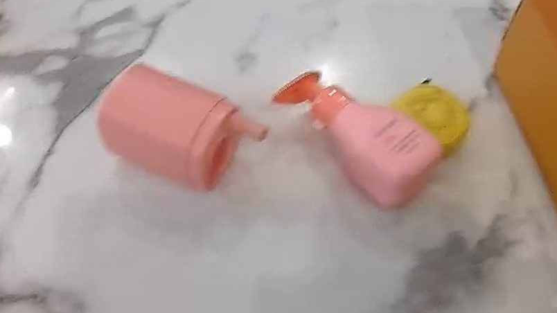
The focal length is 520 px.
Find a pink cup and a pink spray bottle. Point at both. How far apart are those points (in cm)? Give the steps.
Pink cup: pixel (155, 120), depth ≈ 26.8 cm
Pink spray bottle: pixel (386, 151), depth ≈ 28.6 cm
Offset across the image ≈ 12.8 cm
Depth offset = 28.6 − 26.8 = 1.8 cm
Total distance = √(offset across the image² + depth offset²) = √(12.8² + 1.8²) = 12.9 cm
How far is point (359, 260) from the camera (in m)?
0.299
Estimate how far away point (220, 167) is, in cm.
30.3
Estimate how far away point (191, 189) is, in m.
0.307
